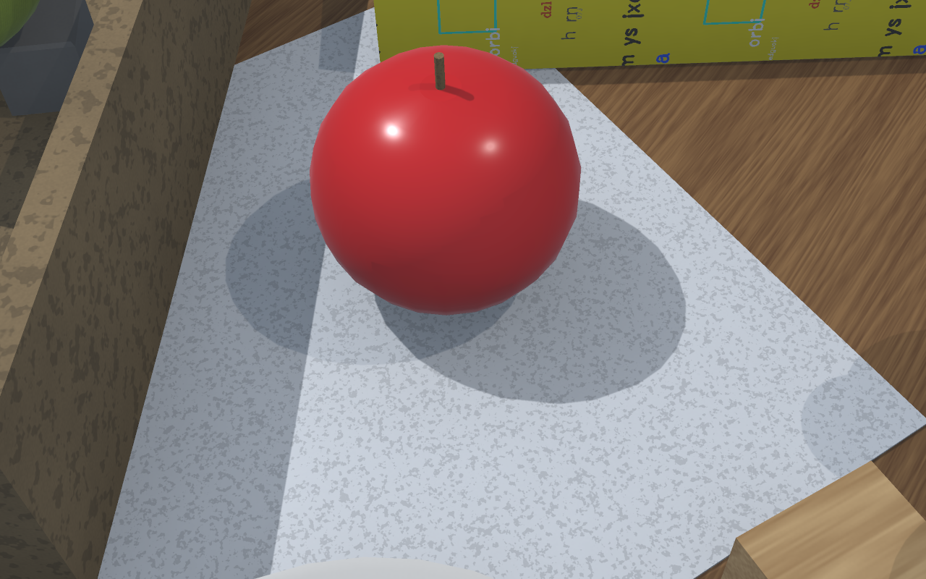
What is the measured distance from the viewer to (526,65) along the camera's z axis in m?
0.39

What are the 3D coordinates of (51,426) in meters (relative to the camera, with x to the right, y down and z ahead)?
(-0.091, 0.030, 0.253)

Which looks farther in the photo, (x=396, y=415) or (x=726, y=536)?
(x=396, y=415)

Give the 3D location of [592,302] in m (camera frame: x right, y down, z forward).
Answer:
(0.038, 0.004, 0.332)

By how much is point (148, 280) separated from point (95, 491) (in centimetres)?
6.3

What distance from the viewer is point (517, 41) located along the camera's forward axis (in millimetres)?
386

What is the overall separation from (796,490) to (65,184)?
19.6 centimetres

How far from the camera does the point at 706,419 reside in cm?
30.7

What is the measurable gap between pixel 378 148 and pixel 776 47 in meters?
0.17

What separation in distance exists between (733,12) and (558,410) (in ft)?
0.51

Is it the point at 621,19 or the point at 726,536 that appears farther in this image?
the point at 621,19

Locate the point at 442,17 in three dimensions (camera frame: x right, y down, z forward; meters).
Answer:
(-0.007, -0.090, 0.377)

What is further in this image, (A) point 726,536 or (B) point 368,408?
(B) point 368,408

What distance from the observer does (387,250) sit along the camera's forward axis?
289 millimetres

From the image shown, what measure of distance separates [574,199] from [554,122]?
21 mm

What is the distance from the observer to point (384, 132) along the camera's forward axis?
0.936 ft

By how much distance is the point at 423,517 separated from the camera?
0.955 ft

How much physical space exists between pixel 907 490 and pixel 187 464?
188 millimetres

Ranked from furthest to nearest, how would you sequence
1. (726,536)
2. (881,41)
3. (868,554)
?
(881,41), (726,536), (868,554)

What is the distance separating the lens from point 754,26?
0.38 metres

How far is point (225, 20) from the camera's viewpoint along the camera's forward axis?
15.28 inches

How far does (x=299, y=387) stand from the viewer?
1.039ft

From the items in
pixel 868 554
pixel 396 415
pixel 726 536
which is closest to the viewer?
pixel 868 554
